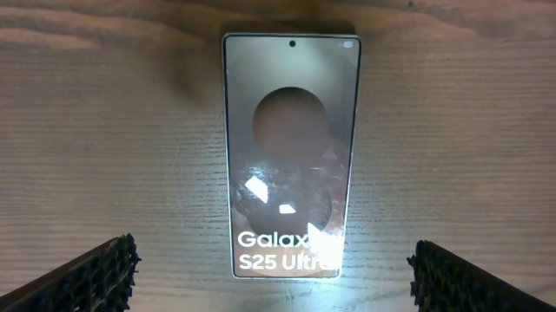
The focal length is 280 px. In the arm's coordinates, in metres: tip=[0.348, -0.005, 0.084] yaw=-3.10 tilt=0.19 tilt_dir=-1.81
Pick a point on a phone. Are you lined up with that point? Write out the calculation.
Phone: pixel (292, 72)
Where the gripper would land: (271, 174)
Gap right in the image ≈ 0.012 m
Gap up in the image ≈ 0.061 m
Image right, in the arm's axes = (cos(yaw), sin(yaw)) = (cos(-3.10), sin(-3.10)) = (-0.999, -0.042)
Image up, in the arm's axes = (-sin(yaw), cos(yaw)) = (0.042, -0.999)
Move = gap right × image right + gap up × image up = 0.012 × (-0.999, -0.042) + 0.061 × (0.042, -0.999) = (-0.009, -0.061) m
New position = tip + move = (0.348, -0.005) + (-0.009, -0.061) = (0.339, -0.066) m
Length of the move = √((-0.009)² + (-0.061)²) = 0.062 m
Lined up (within 0.02 m)? 0.062 ≥ 0.02, so no
